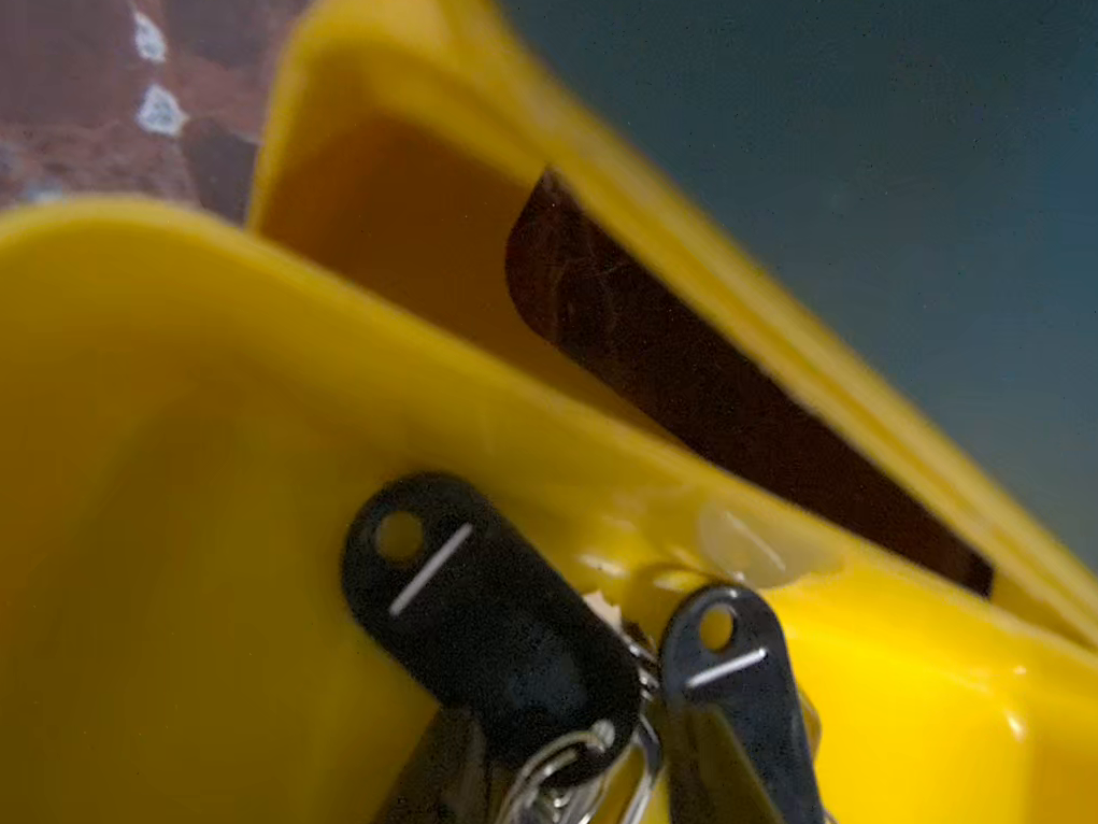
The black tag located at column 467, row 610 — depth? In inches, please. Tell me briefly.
The camera is separated from the black tag located at column 467, row 610 by 4.0 inches.
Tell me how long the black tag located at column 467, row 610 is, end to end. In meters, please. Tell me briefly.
The longest measurement of the black tag located at column 467, row 610 is around 0.050 meters.
